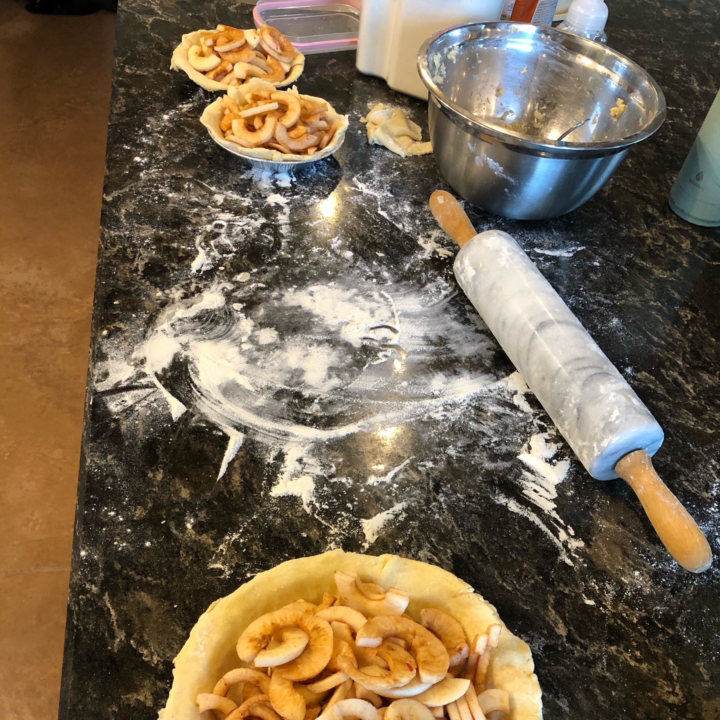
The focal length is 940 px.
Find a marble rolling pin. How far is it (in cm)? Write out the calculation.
Position in the image: (568, 374)
Endpoints: (435, 193), (706, 567)
Size in pixels = √((706 − 435)² + (567 − 193)²) = 462 px
True size ≈ 39.4 cm
Depth = focal length × true size / size in pixels = 940 × 39.4 / 462 = 80.2 cm
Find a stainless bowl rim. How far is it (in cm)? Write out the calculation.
Position in the image: (521, 138)
Endpoints: (417, 67), (657, 127)
Size in pixels = √((657 − 417)² + (127 − 67)²) = 247 px
True size ≈ 23.8 cm
Depth = focal length × true size / size in pixels = 940 × 23.8 / 247 = 90.6 cm
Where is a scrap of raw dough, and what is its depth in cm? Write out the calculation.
Position in the image: (395, 131)
Endpoints: (367, 115), (431, 152)
Size in pixels = √((431 − 367)² + (152 − 115)²) = 74 px
True size ≈ 8.4 cm
Depth = focal length × true size / size in pixels = 940 × 8.4 / 74 = 106.7 cm
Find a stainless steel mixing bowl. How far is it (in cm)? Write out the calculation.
Position in the image: (532, 113)
Endpoints: (428, 100), (659, 126)
Size in pixels = √((659 − 428)² + (126 − 100)²) = 232 px
True size ≈ 24.9 cm
Depth = focal length × true size / size in pixels = 940 × 24.9 / 232 = 100.9 cm
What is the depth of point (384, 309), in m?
0.90
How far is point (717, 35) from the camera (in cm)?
141.3
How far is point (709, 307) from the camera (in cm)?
95.7
